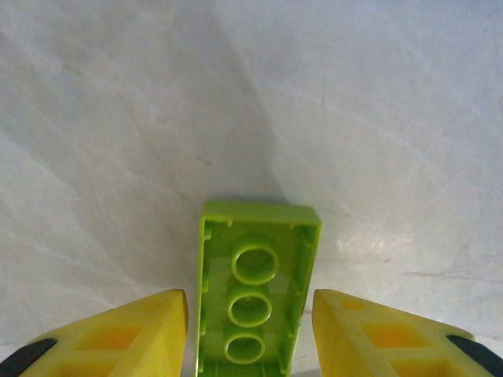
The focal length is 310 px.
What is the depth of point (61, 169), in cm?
8.4
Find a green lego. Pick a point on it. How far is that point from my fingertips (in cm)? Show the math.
Where the fingertips would meet: pixel (249, 306), depth ≈ 9.3 cm
Green lego: pixel (257, 247), depth ≈ 8.3 cm
Forward = object depth - fingertip depth = 8.3 - 9.3 = -1.0 cm
Right of the fingertips ≈ 0.2 cm
Down from the fingertips ≈ -2.0 cm
Total distance = √(forward² + right² + down²) = √((-1.0)² + 0.2² + (-2.0)²) = 2.2 cm
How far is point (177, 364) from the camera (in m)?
0.081
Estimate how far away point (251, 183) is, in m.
0.089
